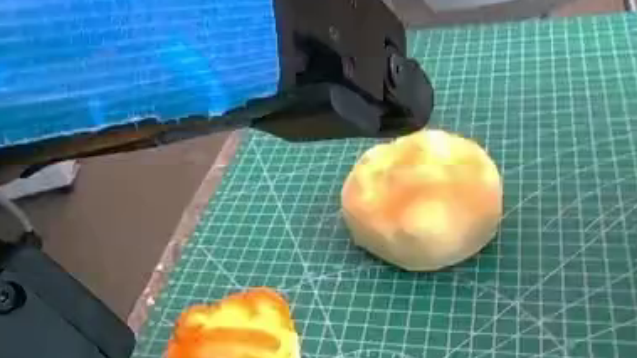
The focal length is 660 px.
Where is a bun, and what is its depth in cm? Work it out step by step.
Location: (422, 199)
Edge pixels: (347, 228), (501, 176)
Apparent span = √((501 - 347)² + (228 - 176)²) = 163 px
Physical span ≈ 7.8 cm
Distance from the camera = focal length · physical span / apparent span = 660 · 7.8 / 163 = 31.6 cm
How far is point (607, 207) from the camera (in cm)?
32.8
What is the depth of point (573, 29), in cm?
46.3
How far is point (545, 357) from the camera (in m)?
0.27
